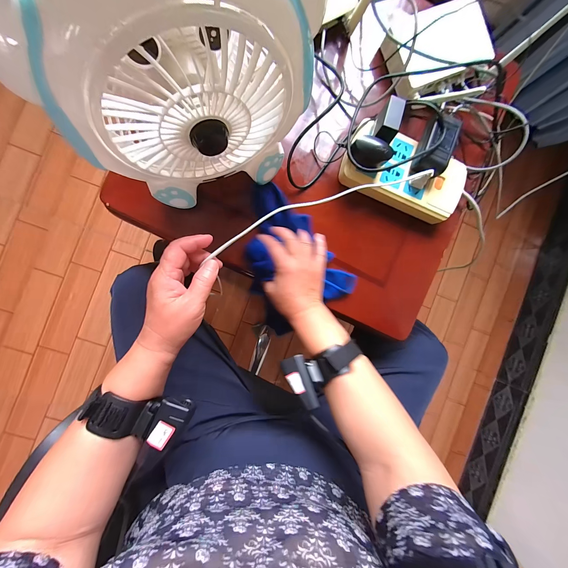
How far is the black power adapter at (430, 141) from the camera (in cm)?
37.0
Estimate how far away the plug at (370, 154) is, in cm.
35.3
